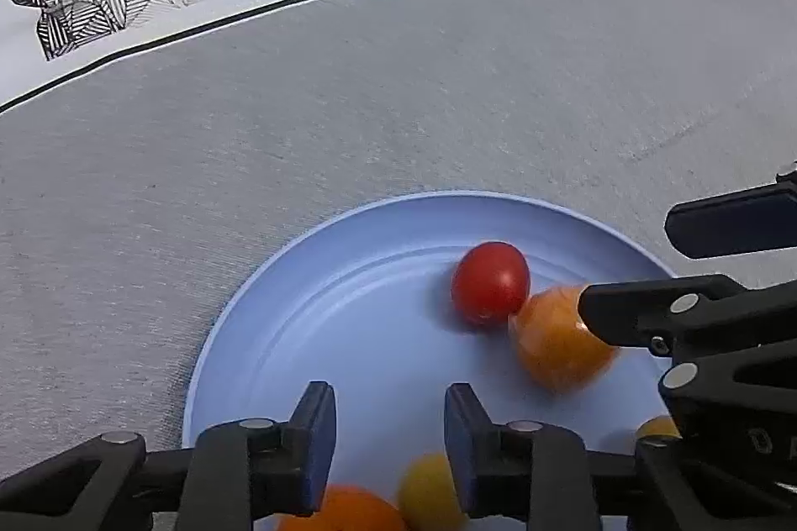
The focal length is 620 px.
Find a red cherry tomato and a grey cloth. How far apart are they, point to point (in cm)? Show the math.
Red cherry tomato: at (491, 285), depth ≈ 23.1 cm
Grey cloth: at (56, 262), depth ≈ 24.9 cm
Gap across the image ≈ 18.6 cm
Depth gap = 24.9 − 23.1 = 1.8 cm
Straight-line distance = √(gap across the image² + depth gap²) = √(18.6² + 1.8²) = 18.7 cm
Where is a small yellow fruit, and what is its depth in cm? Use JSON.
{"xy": [425, 497], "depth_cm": 18.5}
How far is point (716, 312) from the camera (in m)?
0.116
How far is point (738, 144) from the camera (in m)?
0.326
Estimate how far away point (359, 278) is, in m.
0.246
